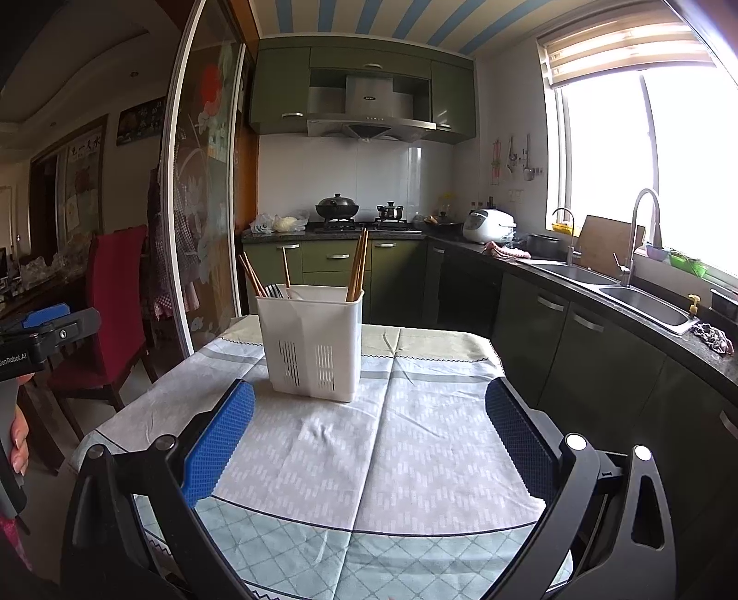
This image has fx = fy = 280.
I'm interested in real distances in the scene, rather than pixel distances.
[request] Between the point at <230, 122> and the point at <402, 166>, how far is it? Tell me briefly.
[reply] About 1.48 m, straight-line.
[request] i need the depth for the pale patterned tablecloth @ <415, 461>
Tell me briefly.
[reply] About 0.29 m from the camera.
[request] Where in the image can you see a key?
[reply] This photo doesn't show any key.
